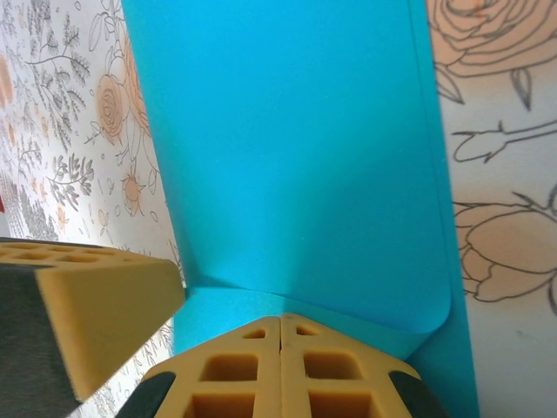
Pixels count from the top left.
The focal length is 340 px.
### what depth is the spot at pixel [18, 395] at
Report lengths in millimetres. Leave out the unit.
81

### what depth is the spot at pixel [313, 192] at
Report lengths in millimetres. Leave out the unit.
78

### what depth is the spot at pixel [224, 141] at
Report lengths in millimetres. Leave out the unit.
96

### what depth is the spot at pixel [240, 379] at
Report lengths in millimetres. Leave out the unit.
74

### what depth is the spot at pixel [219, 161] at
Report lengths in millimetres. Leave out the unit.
100

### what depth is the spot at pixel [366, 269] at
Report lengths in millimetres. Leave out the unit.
72

